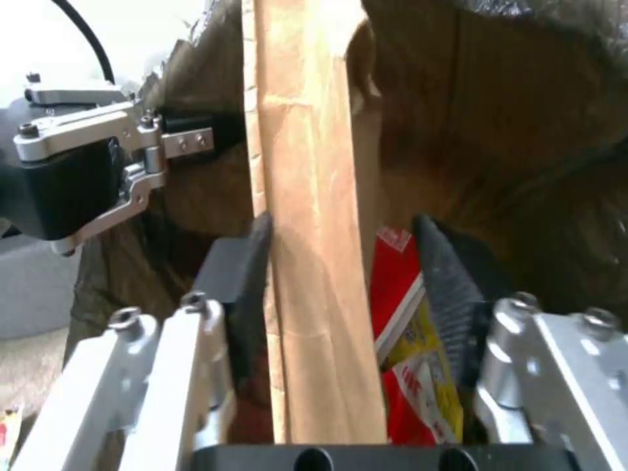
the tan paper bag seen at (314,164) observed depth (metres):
0.127
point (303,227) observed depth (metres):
0.127
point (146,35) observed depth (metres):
0.507
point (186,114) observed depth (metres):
0.192
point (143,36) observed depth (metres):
0.508
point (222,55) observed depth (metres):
0.168
